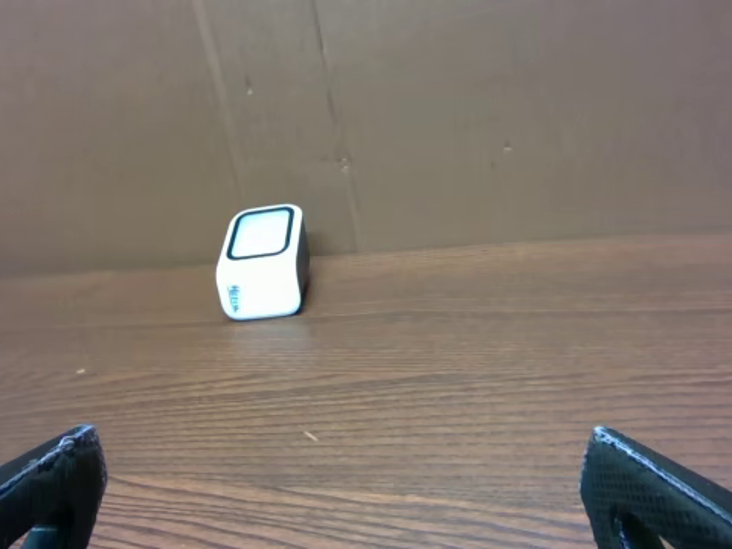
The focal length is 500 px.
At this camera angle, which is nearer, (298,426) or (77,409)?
(298,426)

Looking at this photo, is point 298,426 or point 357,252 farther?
point 357,252

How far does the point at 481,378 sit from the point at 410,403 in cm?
6.1

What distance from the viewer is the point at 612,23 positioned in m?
0.501

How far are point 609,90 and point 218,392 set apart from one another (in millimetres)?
495

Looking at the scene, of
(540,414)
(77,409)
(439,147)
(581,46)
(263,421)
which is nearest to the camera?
(540,414)

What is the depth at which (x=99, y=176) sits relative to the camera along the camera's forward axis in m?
0.704

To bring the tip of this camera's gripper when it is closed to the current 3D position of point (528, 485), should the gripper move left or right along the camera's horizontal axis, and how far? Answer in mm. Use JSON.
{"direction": "right", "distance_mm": 103}

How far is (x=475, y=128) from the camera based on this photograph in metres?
0.570

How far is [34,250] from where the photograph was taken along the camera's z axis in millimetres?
798

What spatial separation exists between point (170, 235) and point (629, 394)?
0.618m

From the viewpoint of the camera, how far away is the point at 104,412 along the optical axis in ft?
1.409

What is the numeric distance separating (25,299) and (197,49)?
44.9 cm

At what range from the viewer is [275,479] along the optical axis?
1.098ft

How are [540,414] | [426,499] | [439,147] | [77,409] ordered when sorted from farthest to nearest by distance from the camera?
1. [439,147]
2. [77,409]
3. [540,414]
4. [426,499]

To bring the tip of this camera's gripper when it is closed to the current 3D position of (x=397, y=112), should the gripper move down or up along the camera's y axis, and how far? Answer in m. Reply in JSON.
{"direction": "up", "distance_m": 0.224}

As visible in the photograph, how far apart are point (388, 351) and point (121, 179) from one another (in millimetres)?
496

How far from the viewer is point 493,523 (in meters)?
0.284

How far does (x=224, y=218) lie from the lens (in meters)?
0.690

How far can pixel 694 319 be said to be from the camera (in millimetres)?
425

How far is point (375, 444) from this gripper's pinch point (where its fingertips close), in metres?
0.270

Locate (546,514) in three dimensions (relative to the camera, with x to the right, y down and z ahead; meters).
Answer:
(0.102, 0.136, 0.284)

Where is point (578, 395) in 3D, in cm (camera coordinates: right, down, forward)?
(15.4, 8.8, 36.5)

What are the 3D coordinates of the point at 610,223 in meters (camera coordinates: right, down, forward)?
(0.283, -0.059, 0.587)

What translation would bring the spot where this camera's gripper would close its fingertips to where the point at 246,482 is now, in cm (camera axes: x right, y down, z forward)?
(-7.7, 10.9, 24.0)

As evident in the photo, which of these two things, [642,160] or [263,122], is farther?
[263,122]

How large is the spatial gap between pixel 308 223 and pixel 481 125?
0.251m
